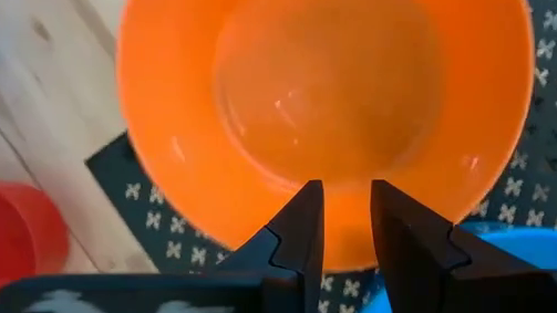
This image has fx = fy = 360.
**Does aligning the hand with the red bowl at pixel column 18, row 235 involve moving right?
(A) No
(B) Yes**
A

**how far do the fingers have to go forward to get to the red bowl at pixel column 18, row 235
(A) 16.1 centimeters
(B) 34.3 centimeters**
A

